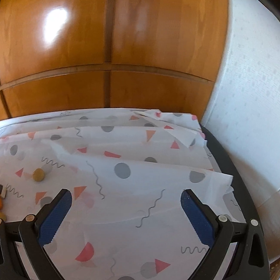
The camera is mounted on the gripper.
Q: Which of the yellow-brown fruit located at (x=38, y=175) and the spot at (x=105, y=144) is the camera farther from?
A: The spot at (x=105, y=144) is further.
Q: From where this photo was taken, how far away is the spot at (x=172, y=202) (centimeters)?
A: Roughly 21.7 cm from the viewpoint.
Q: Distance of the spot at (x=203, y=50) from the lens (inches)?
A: Its depth is about 12.7 in.
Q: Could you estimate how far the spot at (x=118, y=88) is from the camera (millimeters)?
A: I'd estimate 370 mm.
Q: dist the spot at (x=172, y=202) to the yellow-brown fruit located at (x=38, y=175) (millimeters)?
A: Roughly 264 mm.
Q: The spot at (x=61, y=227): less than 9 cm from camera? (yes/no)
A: No.
